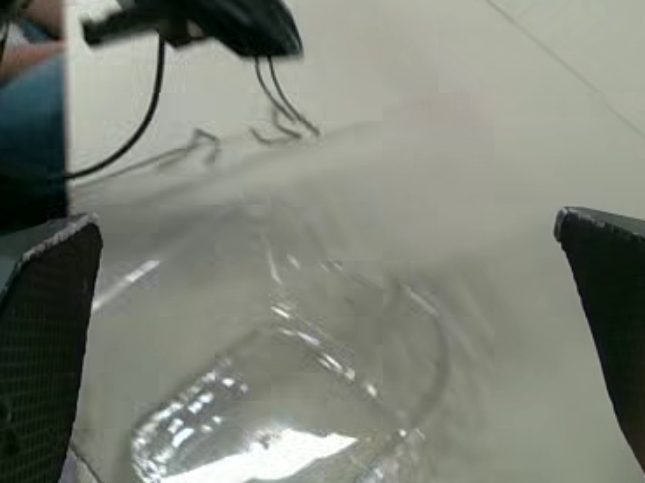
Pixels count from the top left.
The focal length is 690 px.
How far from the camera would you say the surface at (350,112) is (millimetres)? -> 520 mm
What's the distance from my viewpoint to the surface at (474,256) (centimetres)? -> 40.7 cm
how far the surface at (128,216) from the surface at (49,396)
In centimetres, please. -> 41.5 cm
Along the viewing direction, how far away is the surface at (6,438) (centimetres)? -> 6.6 cm
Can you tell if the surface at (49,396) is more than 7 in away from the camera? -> nope
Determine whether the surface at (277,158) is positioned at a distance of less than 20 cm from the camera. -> nope
